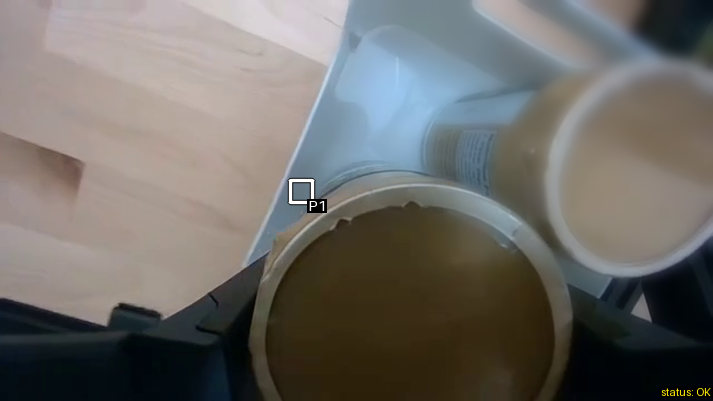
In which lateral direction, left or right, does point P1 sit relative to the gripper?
left
